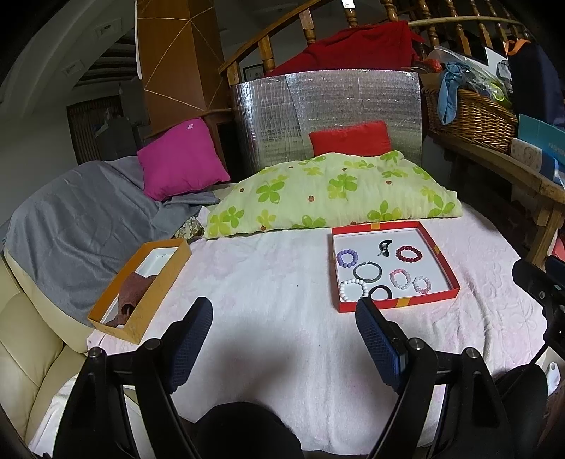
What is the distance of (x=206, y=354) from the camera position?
1.164 ft

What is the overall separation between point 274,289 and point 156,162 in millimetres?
807

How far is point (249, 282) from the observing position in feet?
1.651

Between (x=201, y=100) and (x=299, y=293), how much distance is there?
0.979 m

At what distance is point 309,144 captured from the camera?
1086 millimetres

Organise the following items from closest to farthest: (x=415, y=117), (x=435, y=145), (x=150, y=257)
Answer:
(x=150, y=257)
(x=415, y=117)
(x=435, y=145)

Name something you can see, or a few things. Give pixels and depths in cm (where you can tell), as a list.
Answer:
- white bead bracelet (353, 289)
- pink bed cover (268, 282): 49.5 cm
- brown cloth (132, 295): 43.4 cm
- dark clip (384, 246): 51.1 cm
- green bangle (368, 271)
- red tray (394, 304): 35.7 cm

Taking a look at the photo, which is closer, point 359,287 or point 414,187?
point 359,287

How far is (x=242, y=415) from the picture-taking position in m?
0.215

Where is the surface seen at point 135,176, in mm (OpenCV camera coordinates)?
(-690, -310, 811)

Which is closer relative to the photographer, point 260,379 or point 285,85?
point 260,379

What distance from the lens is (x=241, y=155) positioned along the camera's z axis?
1185 millimetres

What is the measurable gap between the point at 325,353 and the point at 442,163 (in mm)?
1235

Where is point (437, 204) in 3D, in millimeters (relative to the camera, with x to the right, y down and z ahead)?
(494, -122, 555)

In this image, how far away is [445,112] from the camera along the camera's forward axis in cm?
51.4

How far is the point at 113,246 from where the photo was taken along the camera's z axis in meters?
0.569

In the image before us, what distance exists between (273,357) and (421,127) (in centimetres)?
120.3

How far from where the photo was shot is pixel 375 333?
3.48 inches
